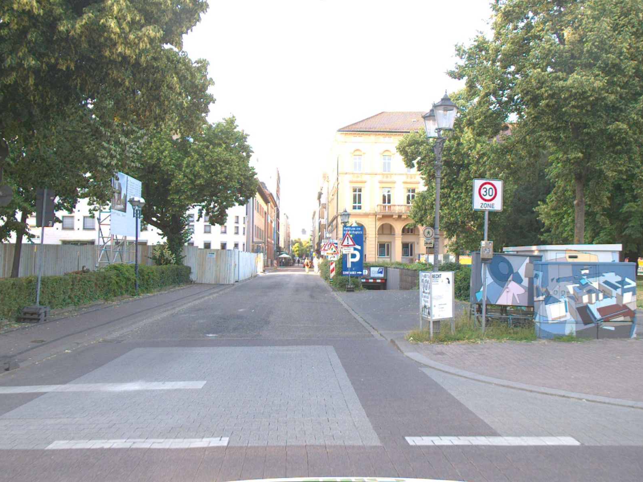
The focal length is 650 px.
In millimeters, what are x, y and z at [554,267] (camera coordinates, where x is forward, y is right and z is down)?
(12355, 4430, 475)

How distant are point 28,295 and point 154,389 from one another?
9.58 m

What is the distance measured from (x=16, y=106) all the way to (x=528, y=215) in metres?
44.3

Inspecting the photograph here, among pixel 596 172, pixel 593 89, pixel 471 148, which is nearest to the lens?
pixel 593 89

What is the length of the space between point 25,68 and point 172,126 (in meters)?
2.97

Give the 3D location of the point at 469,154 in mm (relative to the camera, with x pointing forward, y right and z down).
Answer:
(46013, 10459, -5847)

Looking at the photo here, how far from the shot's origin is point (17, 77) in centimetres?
1106

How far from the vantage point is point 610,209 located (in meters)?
32.6

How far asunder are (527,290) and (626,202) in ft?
88.0

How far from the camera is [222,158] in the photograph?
3414 centimetres

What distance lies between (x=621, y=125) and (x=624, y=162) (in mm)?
1734

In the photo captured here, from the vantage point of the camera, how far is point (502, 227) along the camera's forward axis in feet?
160

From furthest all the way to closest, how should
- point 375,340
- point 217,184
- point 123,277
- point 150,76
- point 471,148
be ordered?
point 471,148, point 217,184, point 123,277, point 375,340, point 150,76

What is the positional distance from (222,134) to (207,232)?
41.4 metres

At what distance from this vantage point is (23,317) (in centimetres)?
1544

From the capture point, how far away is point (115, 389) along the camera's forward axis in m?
7.98

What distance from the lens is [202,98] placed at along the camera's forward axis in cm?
1541

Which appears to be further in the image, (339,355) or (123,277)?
(123,277)

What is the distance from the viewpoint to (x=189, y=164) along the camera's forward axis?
33863 mm

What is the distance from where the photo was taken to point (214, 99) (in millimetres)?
15523

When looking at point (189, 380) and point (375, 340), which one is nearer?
point (189, 380)

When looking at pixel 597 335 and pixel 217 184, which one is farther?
pixel 217 184

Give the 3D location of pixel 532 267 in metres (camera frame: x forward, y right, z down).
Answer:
(13.29, 4.31, 0.52)
